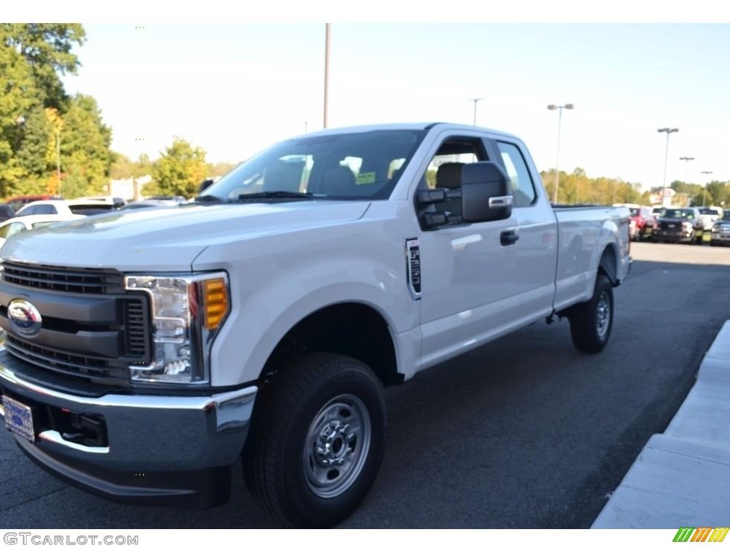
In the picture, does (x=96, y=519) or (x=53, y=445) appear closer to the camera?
(x=53, y=445)

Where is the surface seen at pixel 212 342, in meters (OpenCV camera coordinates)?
(-0.60, 0.27, 2.42)

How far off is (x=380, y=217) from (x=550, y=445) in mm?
2009

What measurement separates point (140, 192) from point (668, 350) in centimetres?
7125

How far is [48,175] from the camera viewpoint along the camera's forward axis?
51140mm

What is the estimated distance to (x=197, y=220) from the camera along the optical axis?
9.35 ft

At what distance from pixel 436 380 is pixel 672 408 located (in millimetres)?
1914

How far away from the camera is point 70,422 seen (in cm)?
260

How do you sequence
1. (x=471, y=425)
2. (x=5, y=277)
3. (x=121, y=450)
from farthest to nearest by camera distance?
(x=471, y=425), (x=5, y=277), (x=121, y=450)

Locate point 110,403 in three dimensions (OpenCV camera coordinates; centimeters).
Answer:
(-98, 50, 239)

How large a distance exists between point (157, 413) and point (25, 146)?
52.5 m

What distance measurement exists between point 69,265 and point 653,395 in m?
4.53

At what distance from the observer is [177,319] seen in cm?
240

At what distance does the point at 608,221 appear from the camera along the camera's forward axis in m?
6.40

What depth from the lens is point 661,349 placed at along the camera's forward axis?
6.65 meters

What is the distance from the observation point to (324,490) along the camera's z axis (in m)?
2.98

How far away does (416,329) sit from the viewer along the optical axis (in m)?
3.48

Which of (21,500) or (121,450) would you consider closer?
(121,450)

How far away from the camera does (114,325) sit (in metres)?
2.48

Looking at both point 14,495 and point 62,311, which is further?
point 14,495

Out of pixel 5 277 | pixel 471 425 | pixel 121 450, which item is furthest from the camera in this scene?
pixel 471 425

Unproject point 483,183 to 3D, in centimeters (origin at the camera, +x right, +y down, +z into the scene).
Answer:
(65, -50, 341)

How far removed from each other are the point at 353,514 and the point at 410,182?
183cm
